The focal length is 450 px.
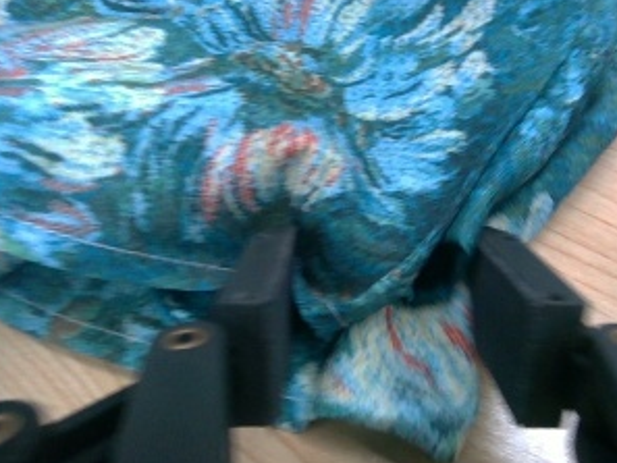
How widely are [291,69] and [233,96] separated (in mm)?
35

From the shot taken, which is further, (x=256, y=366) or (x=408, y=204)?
(x=408, y=204)

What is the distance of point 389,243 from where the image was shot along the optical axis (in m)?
0.09

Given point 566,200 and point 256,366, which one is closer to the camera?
point 256,366

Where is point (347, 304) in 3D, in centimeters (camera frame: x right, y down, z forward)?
(0.8, 1.4, 8.8)

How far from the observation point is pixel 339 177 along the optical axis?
0.10m

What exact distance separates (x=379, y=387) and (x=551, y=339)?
0.04 m

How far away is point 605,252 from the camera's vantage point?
0.11 metres

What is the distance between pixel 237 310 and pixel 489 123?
0.07 metres

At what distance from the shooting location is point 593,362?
0.205ft

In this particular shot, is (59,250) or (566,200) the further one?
(566,200)

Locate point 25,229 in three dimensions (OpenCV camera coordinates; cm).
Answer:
(-5.2, 0.0, 8.8)

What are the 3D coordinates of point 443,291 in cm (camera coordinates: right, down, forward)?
(2.8, 1.2, 9.1)

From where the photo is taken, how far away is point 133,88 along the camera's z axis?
91 millimetres

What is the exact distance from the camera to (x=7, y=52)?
0.315 feet

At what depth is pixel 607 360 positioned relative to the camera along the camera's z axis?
59 mm

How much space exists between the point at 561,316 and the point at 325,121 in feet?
0.23

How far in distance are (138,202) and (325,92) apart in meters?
0.06

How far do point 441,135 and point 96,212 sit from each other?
0.08 metres

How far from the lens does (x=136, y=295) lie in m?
0.10

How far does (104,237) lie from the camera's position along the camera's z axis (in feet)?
0.29
